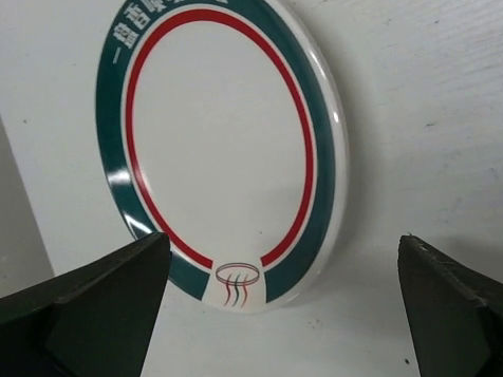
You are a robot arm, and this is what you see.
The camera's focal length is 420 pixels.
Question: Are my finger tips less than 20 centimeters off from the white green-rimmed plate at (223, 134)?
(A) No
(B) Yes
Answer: B

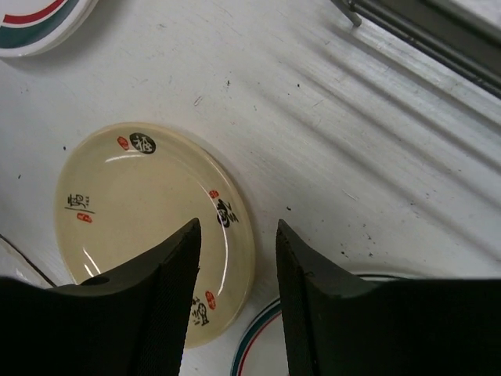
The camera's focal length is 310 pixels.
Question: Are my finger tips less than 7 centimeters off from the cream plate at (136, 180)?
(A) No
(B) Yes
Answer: A

